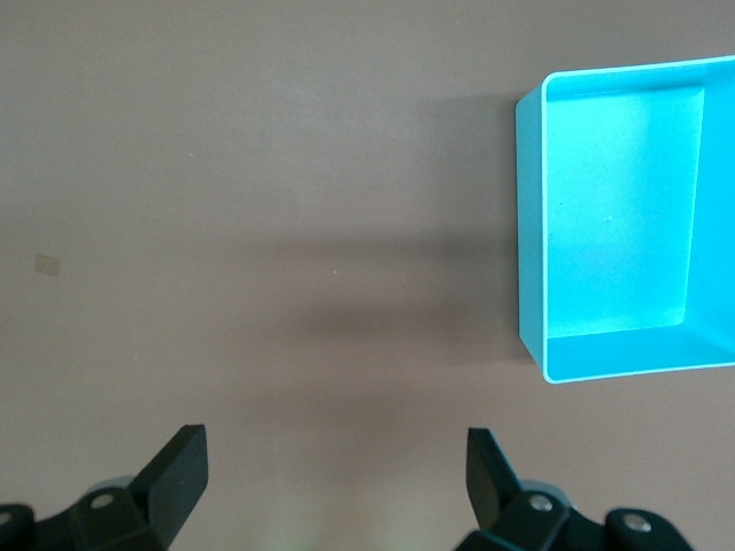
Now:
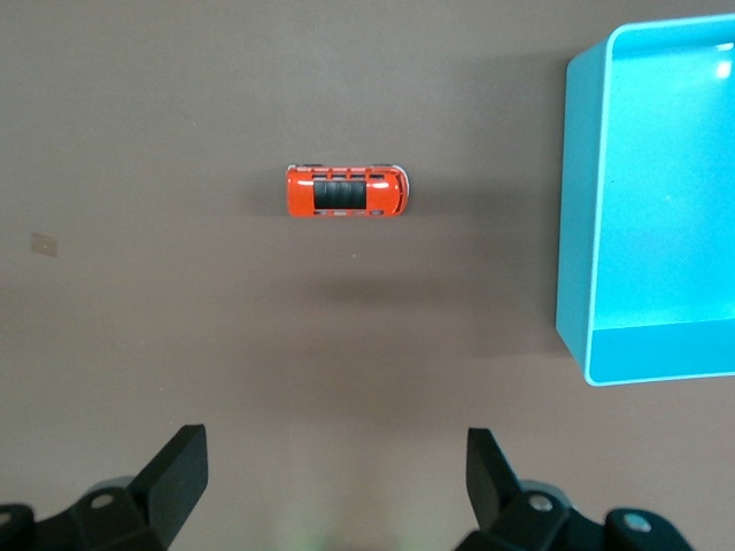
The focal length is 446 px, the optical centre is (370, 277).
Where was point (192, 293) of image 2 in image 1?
[185, 309]
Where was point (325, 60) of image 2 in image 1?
[308, 101]
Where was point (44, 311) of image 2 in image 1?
[43, 328]
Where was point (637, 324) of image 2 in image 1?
[592, 331]
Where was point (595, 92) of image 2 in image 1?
[536, 127]
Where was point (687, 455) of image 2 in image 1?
[645, 454]
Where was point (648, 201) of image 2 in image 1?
[592, 221]
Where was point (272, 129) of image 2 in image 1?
[261, 160]
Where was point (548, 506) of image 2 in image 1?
on the gripper
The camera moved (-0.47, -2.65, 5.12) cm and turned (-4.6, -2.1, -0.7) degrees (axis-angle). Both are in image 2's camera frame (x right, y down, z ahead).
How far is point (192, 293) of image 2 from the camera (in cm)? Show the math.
Match in image 1: (185, 309)
Lens distortion: small
With the camera's turn undone = (185, 309) rotated by (4.6, 2.1, 0.7) degrees = (204, 271)
Shift in y = 271 - 293 = -22 px
Pixels from centre = 271 - 277 = -6 px
Depth = (focal length * move down - pixels from centre * move ahead) / shift = (446 * (-2.65) - (-6) * 5.12) / (-22) = (-1181.9 - (-30.72)) / (-22) = -1151.18 / (-22) = 52.3 cm
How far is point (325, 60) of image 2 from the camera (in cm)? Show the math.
Match in image 1: (308, 101)
Lens distortion: small
With the camera's turn undone = (308, 101) rotated by (4.6, 2.1, 0.7) degrees = (325, 58)
Shift in y = 58 - 60 = -2 px, too small to triangulate
Estimated depth ~ 43.6 cm
